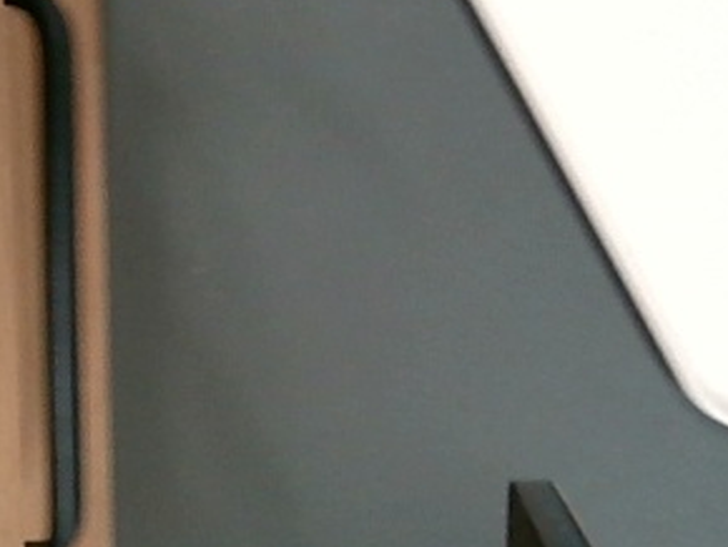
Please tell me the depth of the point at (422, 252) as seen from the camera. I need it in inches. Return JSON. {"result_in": 15.1}
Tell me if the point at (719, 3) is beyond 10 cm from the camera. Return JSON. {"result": true}
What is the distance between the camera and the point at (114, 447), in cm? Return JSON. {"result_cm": 41.6}
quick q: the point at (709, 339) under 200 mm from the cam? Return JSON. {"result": false}
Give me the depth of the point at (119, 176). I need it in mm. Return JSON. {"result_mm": 385}
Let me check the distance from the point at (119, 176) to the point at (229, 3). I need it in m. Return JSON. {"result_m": 0.084}
